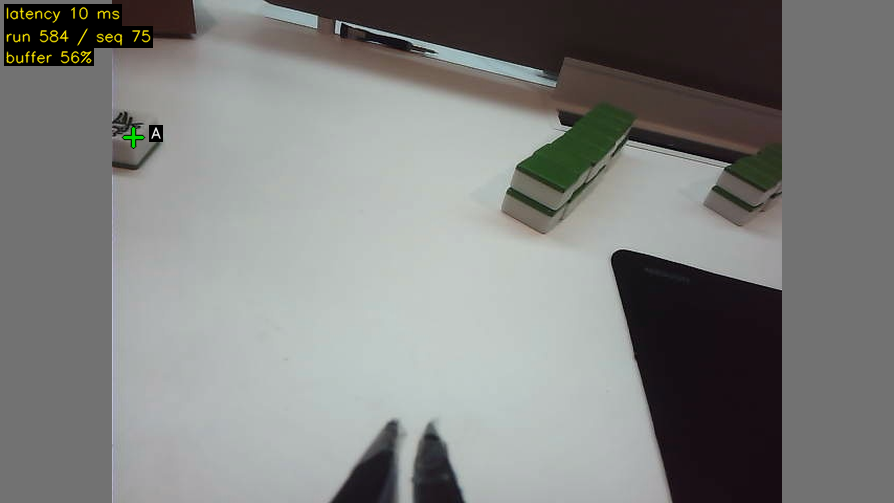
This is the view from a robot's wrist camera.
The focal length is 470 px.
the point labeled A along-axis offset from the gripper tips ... 25 centimetres.
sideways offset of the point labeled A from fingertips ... Left 21 centimetres.
